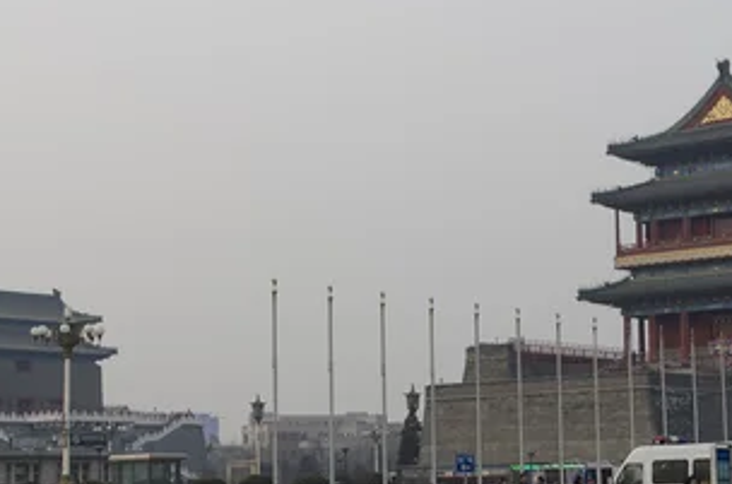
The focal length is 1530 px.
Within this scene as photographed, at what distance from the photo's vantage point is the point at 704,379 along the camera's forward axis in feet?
216

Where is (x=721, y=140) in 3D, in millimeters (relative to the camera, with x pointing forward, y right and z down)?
(73473, 17266, -4916)

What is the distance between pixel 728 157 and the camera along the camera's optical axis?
244 feet

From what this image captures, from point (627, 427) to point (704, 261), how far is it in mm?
12837

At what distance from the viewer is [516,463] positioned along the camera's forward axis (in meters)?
66.2

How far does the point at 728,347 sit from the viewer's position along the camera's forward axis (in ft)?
226

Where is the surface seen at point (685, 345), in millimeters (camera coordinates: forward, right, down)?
(72915, 15369, 4992)

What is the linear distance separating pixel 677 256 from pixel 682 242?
0.80m

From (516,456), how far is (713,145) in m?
19.0

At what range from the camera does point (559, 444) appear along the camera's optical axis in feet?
205

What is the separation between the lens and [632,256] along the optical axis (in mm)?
75740

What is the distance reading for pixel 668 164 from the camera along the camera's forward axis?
7706 cm

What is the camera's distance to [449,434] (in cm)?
6963

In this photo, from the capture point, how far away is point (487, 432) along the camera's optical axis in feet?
224

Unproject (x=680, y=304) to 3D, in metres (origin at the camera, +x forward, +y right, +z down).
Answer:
(73.72, 15.30, 3.05)

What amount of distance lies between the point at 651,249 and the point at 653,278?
1.73m

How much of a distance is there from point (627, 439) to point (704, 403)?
3934 mm

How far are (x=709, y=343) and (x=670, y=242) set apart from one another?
5698 mm
